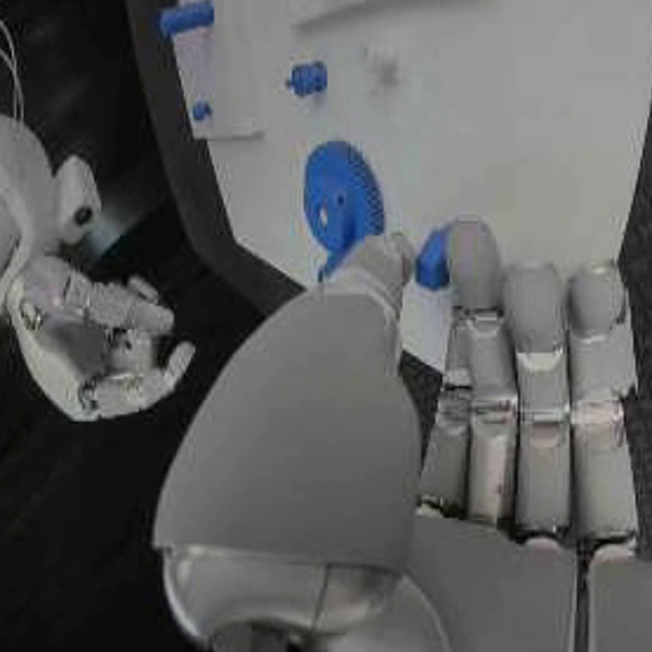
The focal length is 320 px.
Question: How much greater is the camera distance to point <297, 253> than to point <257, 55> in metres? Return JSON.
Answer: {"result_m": 0.088}

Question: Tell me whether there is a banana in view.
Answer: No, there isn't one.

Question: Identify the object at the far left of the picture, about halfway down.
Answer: It is a pale robotic hand with curled fingers.

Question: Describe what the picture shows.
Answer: A large grey robotic hand reaches over a white surface holding several blue parts, with another robotic hand off to the left against a dark background.

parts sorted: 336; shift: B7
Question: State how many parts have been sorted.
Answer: 336 parts have been sorted.

